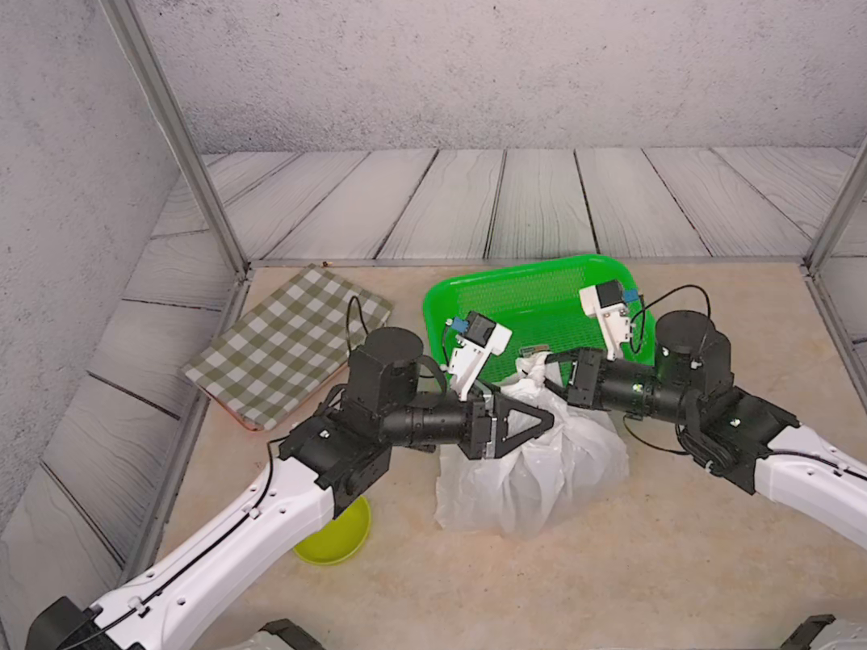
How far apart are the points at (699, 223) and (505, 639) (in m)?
0.83
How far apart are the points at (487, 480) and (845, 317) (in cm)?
86.3
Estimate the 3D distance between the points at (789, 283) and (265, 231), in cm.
105.1
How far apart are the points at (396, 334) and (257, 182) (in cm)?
68.3
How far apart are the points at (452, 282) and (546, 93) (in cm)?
35.5
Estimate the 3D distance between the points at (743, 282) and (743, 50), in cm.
45.5
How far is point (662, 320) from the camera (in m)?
0.60
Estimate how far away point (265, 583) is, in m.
0.84
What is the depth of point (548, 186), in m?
1.15
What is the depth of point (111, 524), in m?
0.87
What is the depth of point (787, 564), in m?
0.85
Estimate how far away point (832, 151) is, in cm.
108.1
